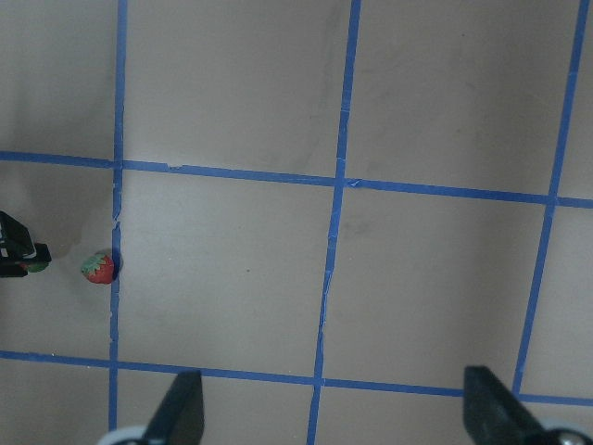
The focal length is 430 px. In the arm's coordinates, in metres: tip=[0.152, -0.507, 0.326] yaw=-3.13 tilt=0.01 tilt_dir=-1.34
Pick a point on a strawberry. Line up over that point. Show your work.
Strawberry: pixel (97, 268)
Spot straight below the gripper: (312, 246)
Gap right in the picture ≈ -0.231 m
Gap up in the picture ≈ -0.014 m
Picture right, in the arm's axes = (cos(yaw), sin(yaw)) = (cos(-3.13), sin(-3.13)) = (-1.000, -0.012)
Picture up, in the arm's axes = (-sin(yaw), cos(yaw)) = (0.012, -1.000)
Move = gap right · picture right + gap up · picture up = -0.231 · (-1.000, -0.012) + (-0.014) · (0.012, -1.000) = (0.231, 0.017) m
New position = tip + move = (0.152, -0.507) + (0.231, 0.017) = (0.383, -0.490) m
Distance to move = √(0.231² + 0.017²) = 0.232 m
Lined up before moving (within 0.02 m)? 0.232 ≥ 0.02, so no
